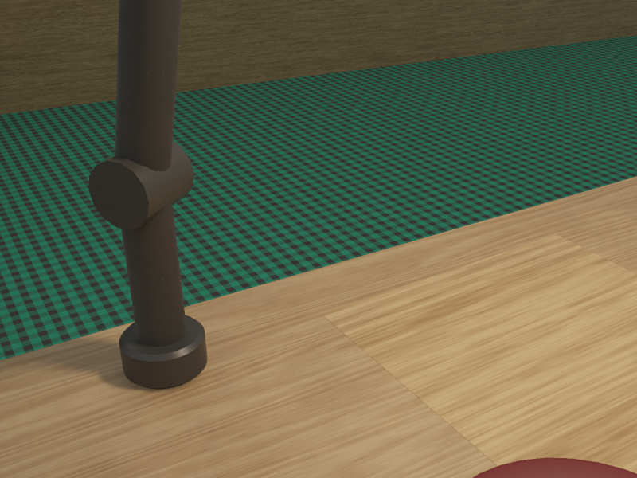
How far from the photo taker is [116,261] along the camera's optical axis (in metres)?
2.210

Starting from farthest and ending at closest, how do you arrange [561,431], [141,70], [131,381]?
[131,381] > [561,431] > [141,70]

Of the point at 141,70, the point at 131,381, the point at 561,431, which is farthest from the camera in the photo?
the point at 131,381

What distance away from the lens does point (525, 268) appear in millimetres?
843

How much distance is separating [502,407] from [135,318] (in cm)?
30.9

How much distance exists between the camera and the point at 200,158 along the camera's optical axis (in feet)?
9.572

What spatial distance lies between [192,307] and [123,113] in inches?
10.46

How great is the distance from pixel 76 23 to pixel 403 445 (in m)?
3.213

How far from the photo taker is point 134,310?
2.155 feet

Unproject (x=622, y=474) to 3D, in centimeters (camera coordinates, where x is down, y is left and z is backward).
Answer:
(16.3, -21.0, -54.9)

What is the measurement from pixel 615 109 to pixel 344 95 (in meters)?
1.170

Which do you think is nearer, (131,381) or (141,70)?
(141,70)

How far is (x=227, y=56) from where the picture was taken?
3.724 metres

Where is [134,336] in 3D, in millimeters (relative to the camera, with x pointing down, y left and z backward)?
(83, 157, -677)

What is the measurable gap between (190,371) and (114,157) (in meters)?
0.195

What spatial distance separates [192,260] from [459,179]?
0.998 meters

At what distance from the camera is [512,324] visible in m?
0.746

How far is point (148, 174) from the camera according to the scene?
0.588 meters

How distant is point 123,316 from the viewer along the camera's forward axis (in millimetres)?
1951

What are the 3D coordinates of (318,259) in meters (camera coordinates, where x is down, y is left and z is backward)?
(0.056, 0.001, -2.199)

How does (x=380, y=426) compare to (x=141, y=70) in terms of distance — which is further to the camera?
(x=380, y=426)

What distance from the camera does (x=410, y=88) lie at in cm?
368.4
